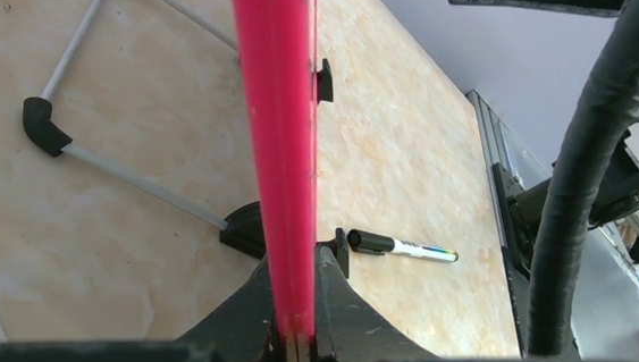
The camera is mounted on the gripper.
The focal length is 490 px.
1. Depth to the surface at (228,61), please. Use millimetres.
327
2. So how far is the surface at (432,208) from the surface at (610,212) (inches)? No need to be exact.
9
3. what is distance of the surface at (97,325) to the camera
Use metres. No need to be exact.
0.17
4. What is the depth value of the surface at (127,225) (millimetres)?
200
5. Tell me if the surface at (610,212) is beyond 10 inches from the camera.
yes
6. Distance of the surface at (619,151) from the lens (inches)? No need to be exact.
21
